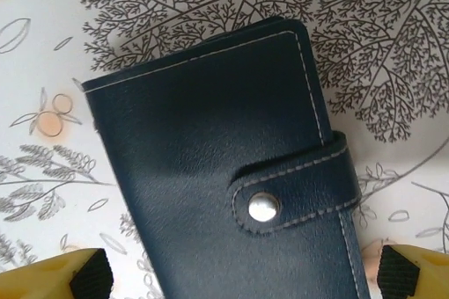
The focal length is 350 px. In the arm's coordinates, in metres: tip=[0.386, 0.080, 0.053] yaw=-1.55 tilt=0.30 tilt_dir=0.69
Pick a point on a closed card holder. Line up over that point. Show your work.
Closed card holder: pixel (220, 185)
Spot straight below the gripper: (254, 232)
Gap right in the image ≈ -0.011 m
Gap up in the image ≈ 0.014 m
Image right, in the arm's axes = (cos(yaw), sin(yaw)) = (cos(-1.55), sin(-1.55)) = (0.021, -1.000)
Image up, in the arm's axes = (-sin(yaw), cos(yaw)) = (1.000, 0.021)
Move = gap right × image right + gap up × image up = -0.011 × (0.021, -1.000) + 0.014 × (1.000, 0.021) = (0.014, 0.011) m
Target = tip + move = (0.386, 0.080) + (0.014, 0.011) = (0.400, 0.091) m
Length of the move = √(0.014² + 0.011²) = 0.018 m
Lined up before the move (within 0.02 m)? 0.018 < 0.02, so yes
